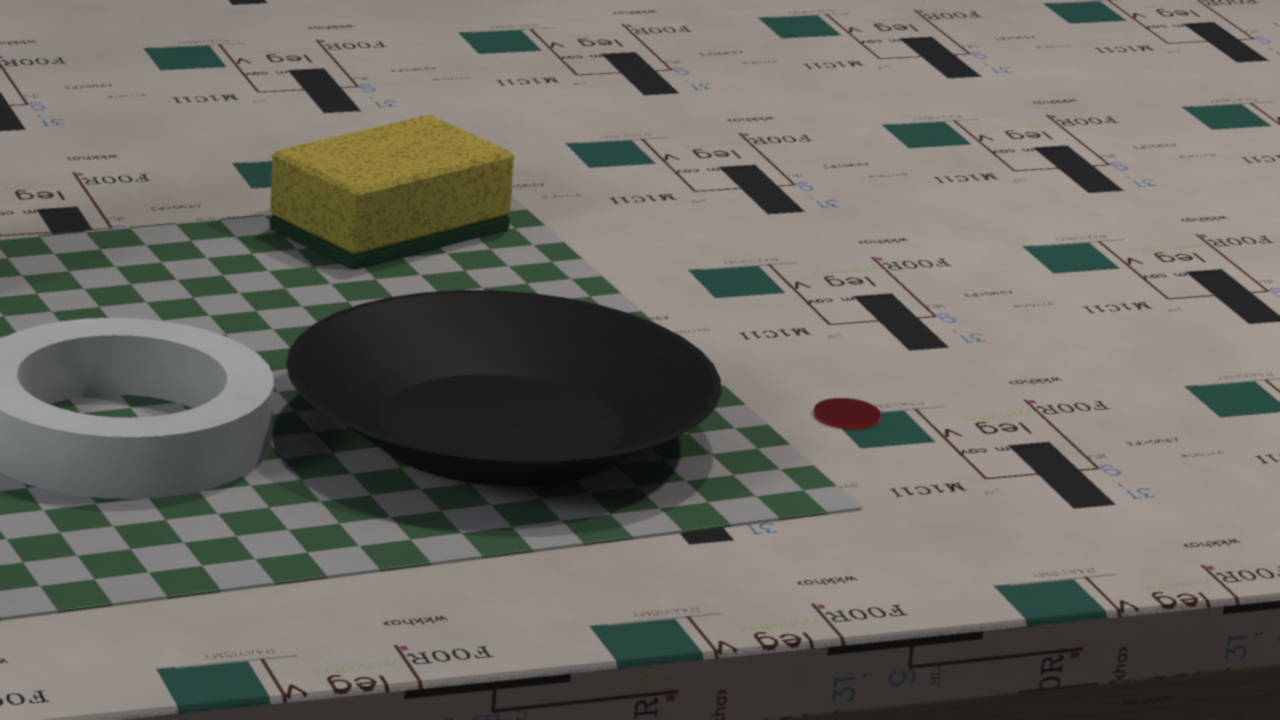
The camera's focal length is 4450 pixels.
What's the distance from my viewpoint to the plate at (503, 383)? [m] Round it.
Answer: 1.7 m.
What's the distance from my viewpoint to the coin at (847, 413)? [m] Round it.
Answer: 1.7 m.
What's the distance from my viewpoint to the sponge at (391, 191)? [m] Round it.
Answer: 1.8 m.
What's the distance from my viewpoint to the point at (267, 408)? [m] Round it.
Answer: 1.6 m.
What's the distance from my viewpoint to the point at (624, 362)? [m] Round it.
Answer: 1.7 m.
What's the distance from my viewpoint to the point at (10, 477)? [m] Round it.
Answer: 1.6 m.
